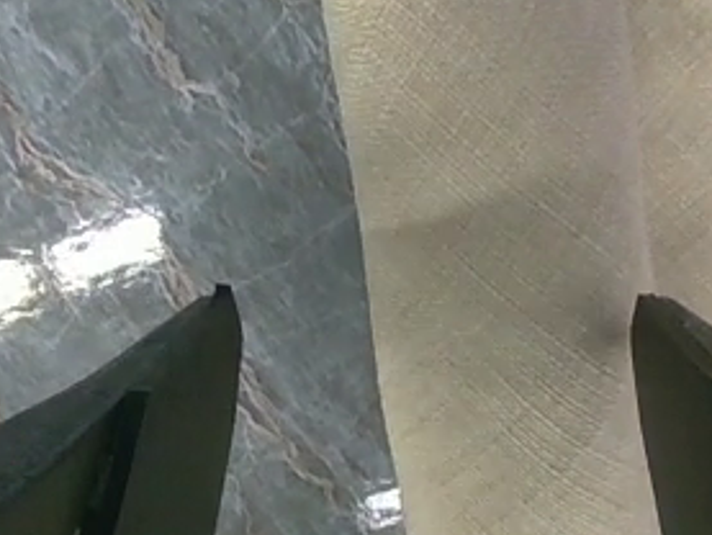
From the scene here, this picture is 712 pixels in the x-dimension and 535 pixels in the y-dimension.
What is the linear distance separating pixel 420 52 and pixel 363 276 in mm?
56

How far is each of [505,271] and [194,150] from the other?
6.1 centimetres

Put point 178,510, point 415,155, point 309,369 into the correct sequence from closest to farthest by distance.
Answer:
point 178,510 < point 415,155 < point 309,369

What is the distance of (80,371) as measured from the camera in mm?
195

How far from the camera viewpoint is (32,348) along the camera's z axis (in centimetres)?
19.3

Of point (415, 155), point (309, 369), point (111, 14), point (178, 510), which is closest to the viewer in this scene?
point (178, 510)

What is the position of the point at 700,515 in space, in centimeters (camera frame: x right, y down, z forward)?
(3.8, 2.7, 10.9)

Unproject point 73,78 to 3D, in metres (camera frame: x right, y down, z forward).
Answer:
(-0.048, -0.033, 0.176)

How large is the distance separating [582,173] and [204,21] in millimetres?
70

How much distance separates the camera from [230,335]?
0.479ft

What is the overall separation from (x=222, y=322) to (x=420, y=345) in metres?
0.038

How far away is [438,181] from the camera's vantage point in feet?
0.502

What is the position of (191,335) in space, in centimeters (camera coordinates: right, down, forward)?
(-2.0, 0.8, 12.8)

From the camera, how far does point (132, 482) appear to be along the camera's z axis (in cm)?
10.1

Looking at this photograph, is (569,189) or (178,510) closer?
(178,510)

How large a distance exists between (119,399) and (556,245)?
0.076 meters

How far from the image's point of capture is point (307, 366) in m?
0.197

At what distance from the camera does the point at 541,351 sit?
16.0 centimetres

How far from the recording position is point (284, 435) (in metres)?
0.202

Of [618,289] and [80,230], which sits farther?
[80,230]

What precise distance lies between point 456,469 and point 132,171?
77 mm

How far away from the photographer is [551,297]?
15.8 cm

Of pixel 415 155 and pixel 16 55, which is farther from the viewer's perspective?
pixel 16 55
